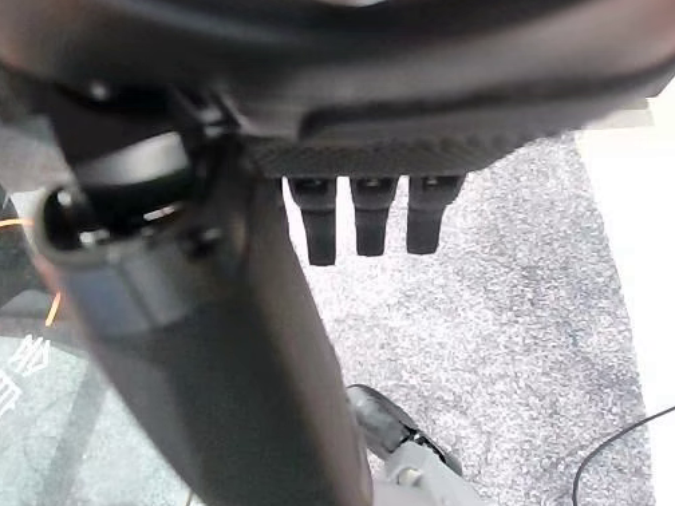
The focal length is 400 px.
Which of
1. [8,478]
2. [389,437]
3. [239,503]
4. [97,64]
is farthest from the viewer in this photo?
[8,478]

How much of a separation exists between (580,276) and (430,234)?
532 mm

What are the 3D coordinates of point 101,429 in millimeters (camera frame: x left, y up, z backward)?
(343, -255, -560)

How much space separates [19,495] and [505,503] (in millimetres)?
663

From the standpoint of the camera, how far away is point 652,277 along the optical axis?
0.56 metres

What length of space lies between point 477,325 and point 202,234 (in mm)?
555

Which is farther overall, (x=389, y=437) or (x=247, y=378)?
(x=389, y=437)

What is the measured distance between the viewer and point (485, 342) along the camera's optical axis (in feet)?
1.80

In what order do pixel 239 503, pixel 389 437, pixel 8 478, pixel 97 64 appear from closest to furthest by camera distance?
1. pixel 97 64
2. pixel 239 503
3. pixel 389 437
4. pixel 8 478

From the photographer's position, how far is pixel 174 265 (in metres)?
0.06

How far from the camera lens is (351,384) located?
540 millimetres

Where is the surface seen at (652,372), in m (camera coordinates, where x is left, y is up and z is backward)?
(-0.406, -0.155, -0.510)

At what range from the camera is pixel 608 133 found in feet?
2.19

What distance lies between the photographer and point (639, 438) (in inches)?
18.90

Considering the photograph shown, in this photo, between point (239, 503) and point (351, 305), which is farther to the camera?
point (351, 305)

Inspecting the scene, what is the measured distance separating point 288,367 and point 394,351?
1.660 ft

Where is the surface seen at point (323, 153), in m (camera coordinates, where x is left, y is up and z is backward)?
(0.002, 0.016, -0.068)

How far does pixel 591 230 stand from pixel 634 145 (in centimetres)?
17.5

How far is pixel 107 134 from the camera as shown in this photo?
58 millimetres

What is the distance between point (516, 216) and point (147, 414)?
63.7cm

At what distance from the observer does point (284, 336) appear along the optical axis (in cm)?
7.0

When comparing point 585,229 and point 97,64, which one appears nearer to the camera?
point 97,64

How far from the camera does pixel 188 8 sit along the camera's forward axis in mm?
51
